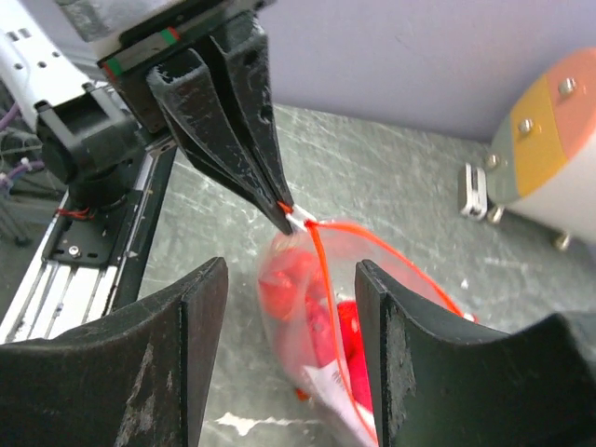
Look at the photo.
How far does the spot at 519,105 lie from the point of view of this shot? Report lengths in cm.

Roughly 61.2cm.

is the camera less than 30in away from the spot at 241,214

Yes

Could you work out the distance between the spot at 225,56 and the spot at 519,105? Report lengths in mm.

625mm or so.

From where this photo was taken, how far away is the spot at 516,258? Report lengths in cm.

Maybe 57.9cm.

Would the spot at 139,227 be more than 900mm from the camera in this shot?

No

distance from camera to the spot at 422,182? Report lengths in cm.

The spot at 422,182 sits about 62.8cm away.

